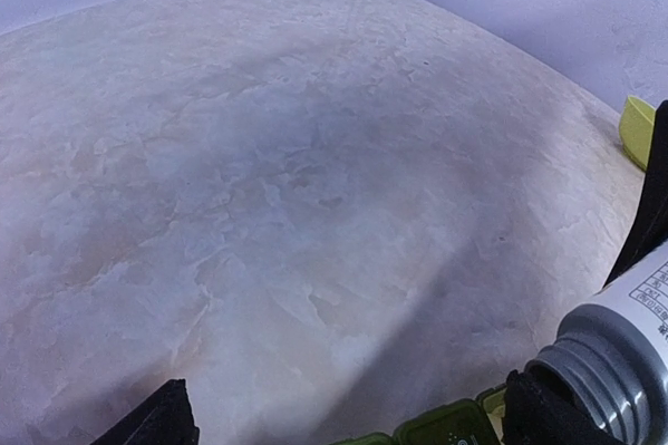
Query: Distance, please: fingertips to the bottle @ (623, 356).
Result: Around 2.8 inches.
